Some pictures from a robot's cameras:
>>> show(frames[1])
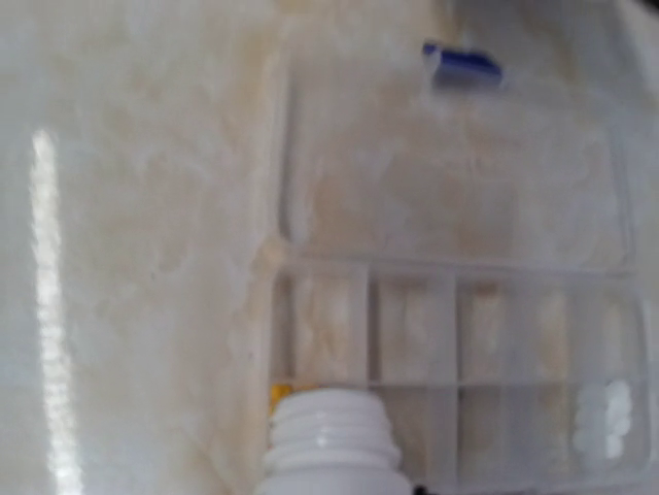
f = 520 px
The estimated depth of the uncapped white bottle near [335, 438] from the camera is 8.5 cm.
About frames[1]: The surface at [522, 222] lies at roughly 17.2 cm from the camera.
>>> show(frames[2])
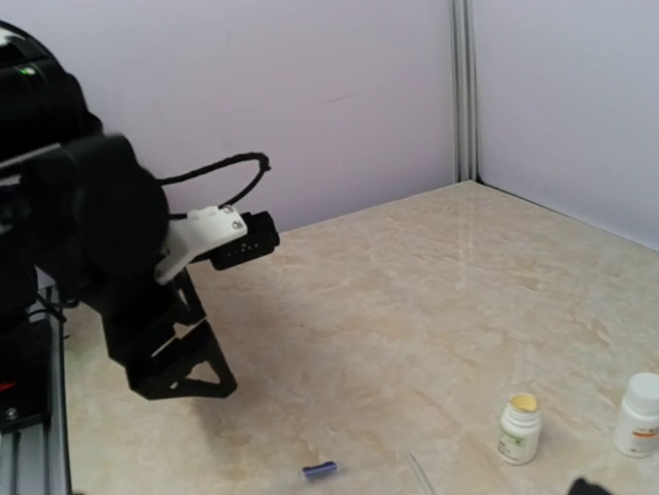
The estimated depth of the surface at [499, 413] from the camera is 40.7 cm.
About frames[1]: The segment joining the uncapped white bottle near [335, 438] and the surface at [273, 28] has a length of 13.8 cm.
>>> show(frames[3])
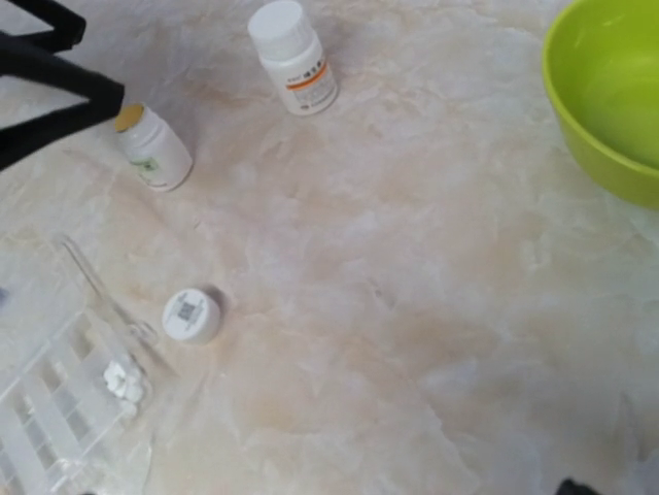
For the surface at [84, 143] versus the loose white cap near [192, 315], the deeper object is the surface at [84, 143].
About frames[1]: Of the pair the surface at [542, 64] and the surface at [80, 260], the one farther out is the surface at [542, 64].
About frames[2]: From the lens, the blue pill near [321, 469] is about 36.9 cm away.
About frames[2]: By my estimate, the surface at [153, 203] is 27.5 cm from the camera.
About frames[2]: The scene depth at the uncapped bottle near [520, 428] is 34.3 cm.
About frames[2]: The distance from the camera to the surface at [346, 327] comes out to 54.8 cm.
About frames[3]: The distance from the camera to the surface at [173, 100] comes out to 33.1 cm.
